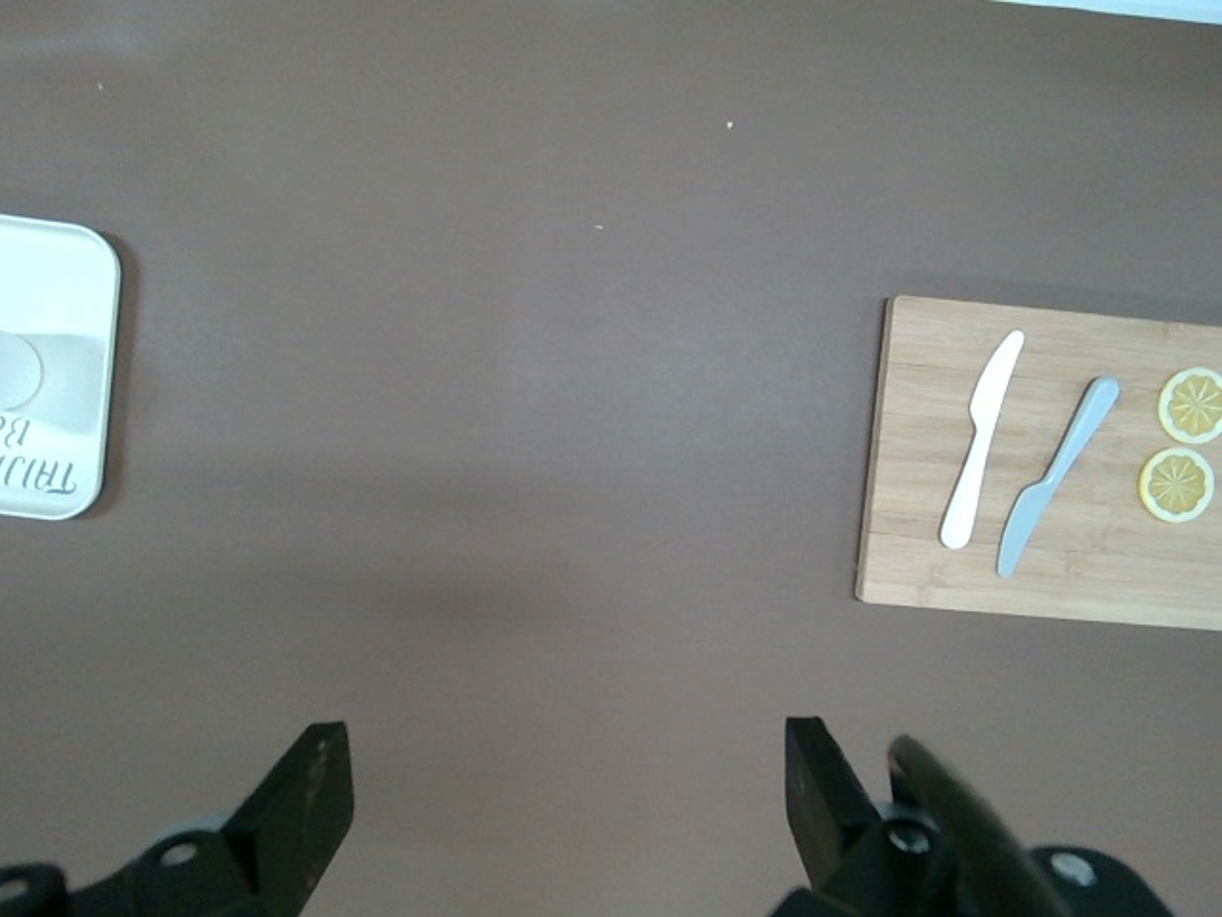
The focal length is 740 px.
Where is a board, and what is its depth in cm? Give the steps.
Location: (1100, 562)
Endpoints: (1038, 616), (1062, 312)
Apparent size = sqrt((1062 - 1038)^2 + (616 - 312)^2) = 305 px
Real size ≈ 23.8 cm
Distance from the camera = focal length * real size / apparent size = 740 * 23.8 / 305 = 57.7 cm
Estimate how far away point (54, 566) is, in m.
0.564
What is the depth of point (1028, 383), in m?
0.565
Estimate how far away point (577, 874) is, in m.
0.591
